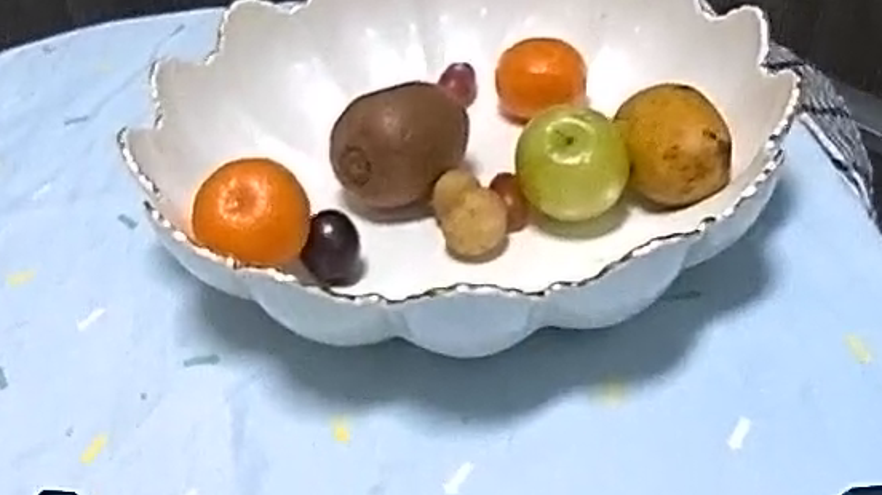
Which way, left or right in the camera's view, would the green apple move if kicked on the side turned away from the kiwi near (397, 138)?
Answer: Left
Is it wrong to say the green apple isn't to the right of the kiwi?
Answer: Yes
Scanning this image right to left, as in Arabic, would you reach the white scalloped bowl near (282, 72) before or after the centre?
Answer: After
